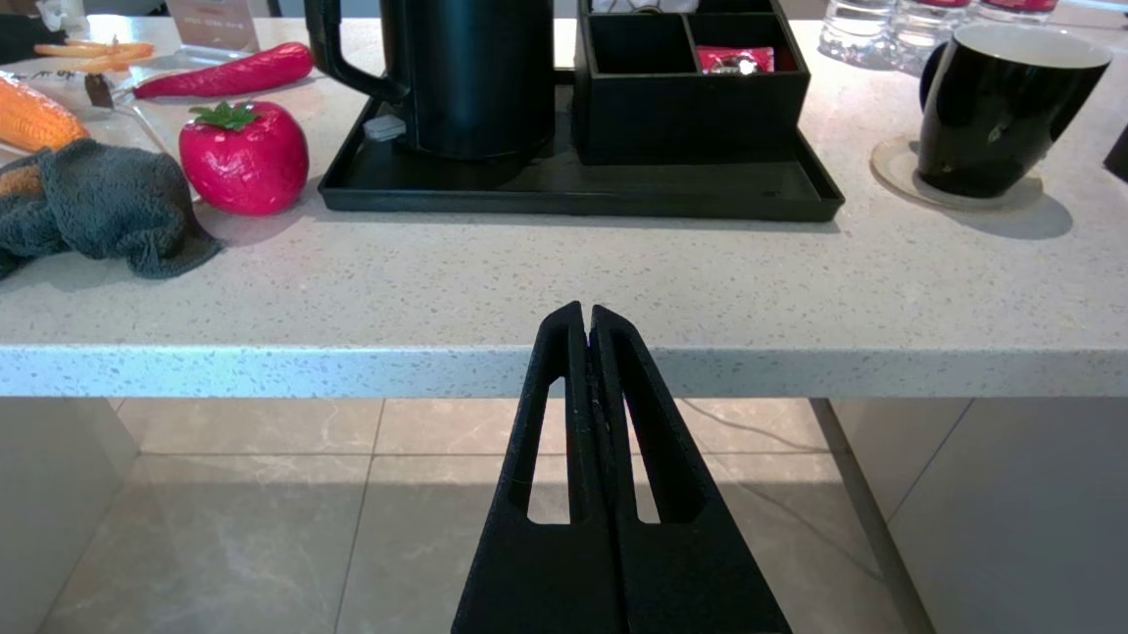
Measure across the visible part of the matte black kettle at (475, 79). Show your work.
Real size: about 16.6 cm
Opposite edges: (336, 79), (553, 79)
Apparent size = 553 - 336 = 217 px
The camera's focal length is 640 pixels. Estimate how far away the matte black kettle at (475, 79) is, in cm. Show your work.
Distance from the camera = focal length * real size / apparent size = 640 * 16.6 / 217 = 49.0 cm
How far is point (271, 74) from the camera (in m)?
0.625
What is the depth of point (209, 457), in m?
1.459
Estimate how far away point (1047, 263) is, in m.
0.408
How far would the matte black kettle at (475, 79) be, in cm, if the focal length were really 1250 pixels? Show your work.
Distance from the camera = focal length * real size / apparent size = 1250 * 16.6 / 217 = 95.6 cm
